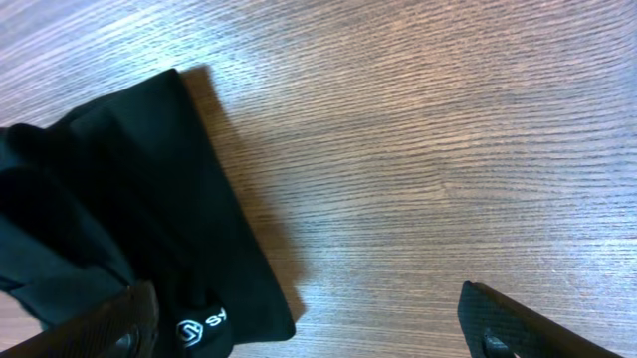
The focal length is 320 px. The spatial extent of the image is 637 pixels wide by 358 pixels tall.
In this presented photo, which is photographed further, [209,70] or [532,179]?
[209,70]

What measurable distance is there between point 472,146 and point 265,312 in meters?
0.164

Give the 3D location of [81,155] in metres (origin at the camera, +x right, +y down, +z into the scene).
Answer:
(-0.131, -0.013, 0.179)

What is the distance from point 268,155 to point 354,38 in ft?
0.264

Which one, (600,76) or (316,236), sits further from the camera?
(316,236)

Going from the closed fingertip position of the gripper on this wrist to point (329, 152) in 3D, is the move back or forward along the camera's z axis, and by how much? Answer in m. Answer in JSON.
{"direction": "forward", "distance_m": 0.085}

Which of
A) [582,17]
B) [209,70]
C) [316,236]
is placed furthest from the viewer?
[316,236]

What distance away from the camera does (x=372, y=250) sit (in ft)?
0.642

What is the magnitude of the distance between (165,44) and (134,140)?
5.8 cm

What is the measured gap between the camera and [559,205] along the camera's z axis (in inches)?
6.18

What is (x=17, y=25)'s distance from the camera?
20.8 centimetres

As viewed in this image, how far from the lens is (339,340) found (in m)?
0.231

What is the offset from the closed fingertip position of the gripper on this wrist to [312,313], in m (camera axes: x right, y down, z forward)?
(-0.002, 0.062, 0.134)

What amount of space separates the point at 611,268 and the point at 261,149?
0.194m

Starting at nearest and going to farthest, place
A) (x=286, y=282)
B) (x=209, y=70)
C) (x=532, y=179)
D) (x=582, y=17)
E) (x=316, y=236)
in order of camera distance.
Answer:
(x=582, y=17) < (x=532, y=179) < (x=209, y=70) < (x=316, y=236) < (x=286, y=282)

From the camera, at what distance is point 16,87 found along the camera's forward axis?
0.228 metres

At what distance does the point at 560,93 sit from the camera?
140 mm

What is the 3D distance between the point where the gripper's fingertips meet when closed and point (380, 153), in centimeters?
9.8

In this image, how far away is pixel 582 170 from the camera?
0.487 ft

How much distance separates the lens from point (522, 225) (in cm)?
16.6

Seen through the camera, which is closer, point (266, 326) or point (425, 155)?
point (425, 155)

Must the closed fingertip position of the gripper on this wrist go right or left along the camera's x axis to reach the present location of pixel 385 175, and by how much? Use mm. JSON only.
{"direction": "right", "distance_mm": 38}

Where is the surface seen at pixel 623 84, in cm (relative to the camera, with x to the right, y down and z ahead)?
(12.8, -3.9, 13.3)

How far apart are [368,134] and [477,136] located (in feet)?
0.172

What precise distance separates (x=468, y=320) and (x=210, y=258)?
0.516 feet

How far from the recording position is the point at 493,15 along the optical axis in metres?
0.136

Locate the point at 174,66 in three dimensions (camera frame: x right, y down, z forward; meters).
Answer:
(-0.082, -0.065, 0.187)
